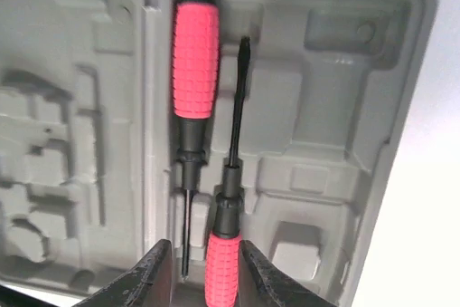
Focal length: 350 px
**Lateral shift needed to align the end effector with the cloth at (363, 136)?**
The camera can't see the cloth from here.

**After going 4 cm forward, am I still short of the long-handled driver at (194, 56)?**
Yes.

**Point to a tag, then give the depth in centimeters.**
I don't see a tag.

